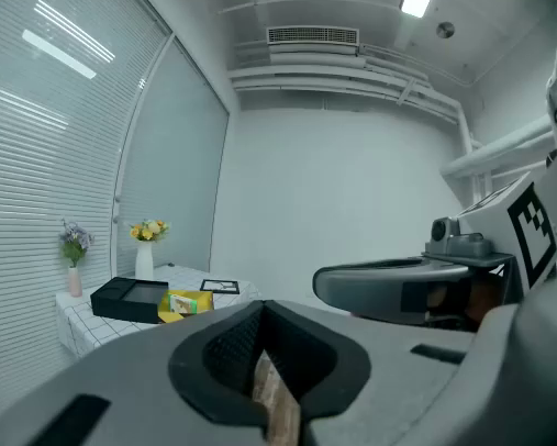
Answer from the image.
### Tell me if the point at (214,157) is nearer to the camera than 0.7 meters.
Nope.

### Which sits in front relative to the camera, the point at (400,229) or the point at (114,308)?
The point at (114,308).

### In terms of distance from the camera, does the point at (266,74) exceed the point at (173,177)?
Yep.

